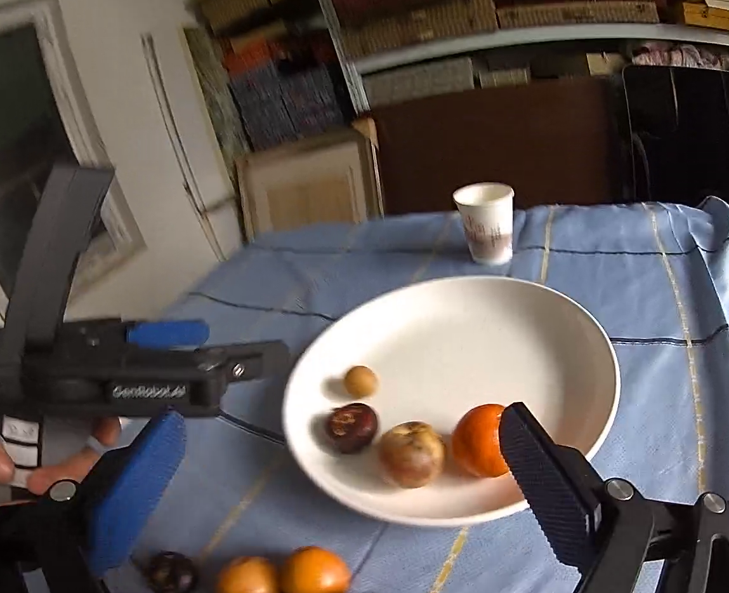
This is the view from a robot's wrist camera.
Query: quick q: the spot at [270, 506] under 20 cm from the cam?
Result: nope
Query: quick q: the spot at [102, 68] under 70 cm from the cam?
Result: nope
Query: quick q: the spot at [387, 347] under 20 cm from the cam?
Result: nope
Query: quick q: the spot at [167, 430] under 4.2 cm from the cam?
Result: nope
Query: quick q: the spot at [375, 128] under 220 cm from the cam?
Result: yep
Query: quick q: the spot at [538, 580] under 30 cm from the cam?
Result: yep
